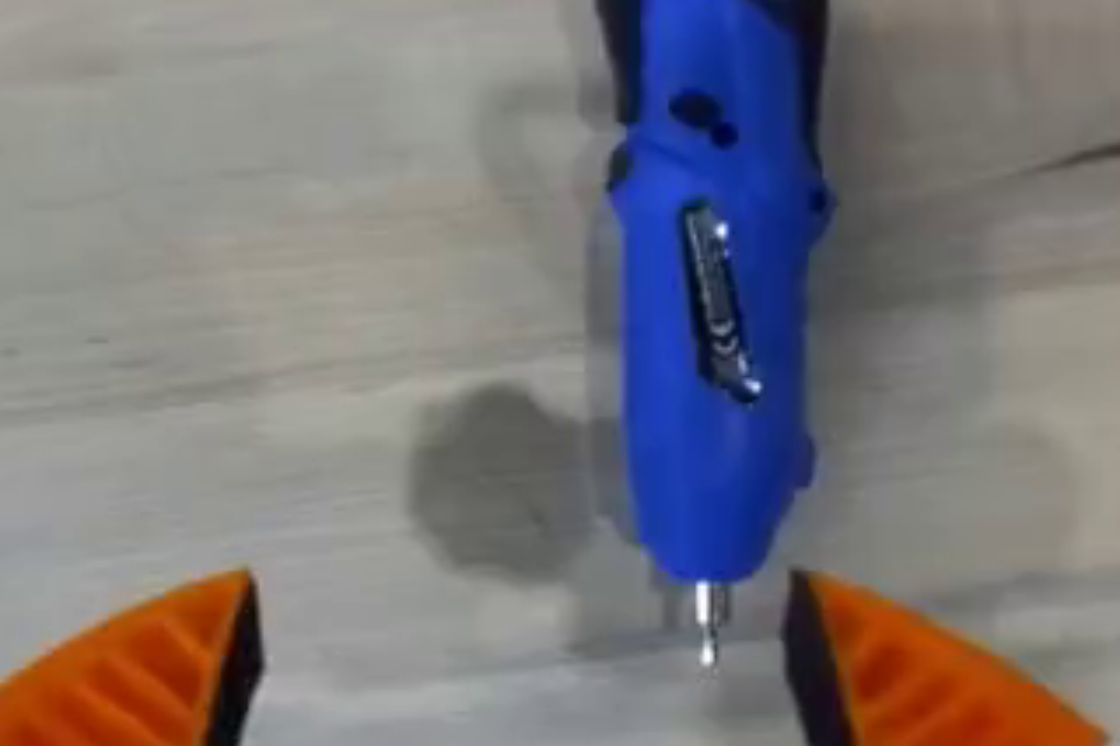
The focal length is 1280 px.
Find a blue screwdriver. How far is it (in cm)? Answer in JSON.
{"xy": [715, 19], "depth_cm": 29.7}
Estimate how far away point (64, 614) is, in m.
0.38
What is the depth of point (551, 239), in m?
0.35
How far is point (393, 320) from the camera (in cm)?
35.6
